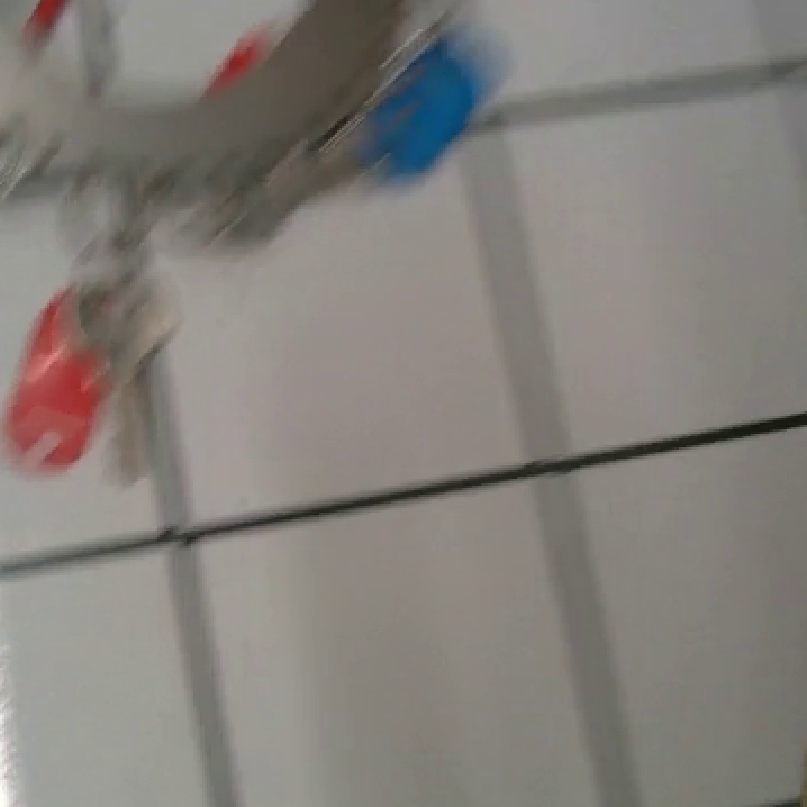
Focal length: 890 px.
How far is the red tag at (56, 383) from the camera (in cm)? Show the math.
True size ≈ 2.2 cm
Edge pixels: (22, 372), (103, 399)
Apparent size = √((103 - 22)² + (399 - 372)²) = 85 px
Distance from the camera = focal length · true size / apparent size = 890 · 2.2 / 85 = 23.0 cm
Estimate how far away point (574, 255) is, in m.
0.245
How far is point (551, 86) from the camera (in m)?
0.250
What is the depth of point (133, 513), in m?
0.229
